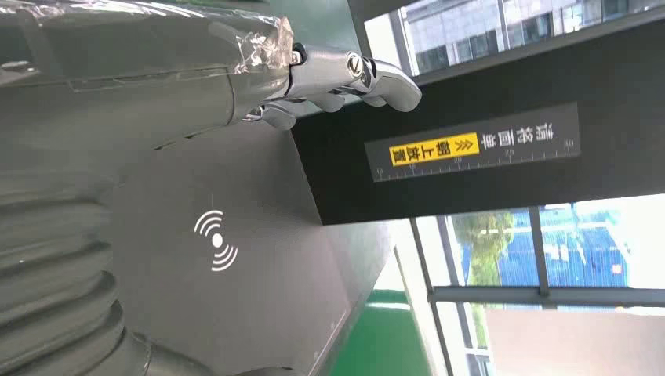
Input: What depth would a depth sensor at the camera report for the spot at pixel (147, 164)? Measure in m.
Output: 0.234 m
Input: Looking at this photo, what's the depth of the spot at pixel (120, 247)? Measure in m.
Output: 0.208 m
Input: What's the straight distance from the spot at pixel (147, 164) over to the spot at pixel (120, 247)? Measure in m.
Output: 0.060 m
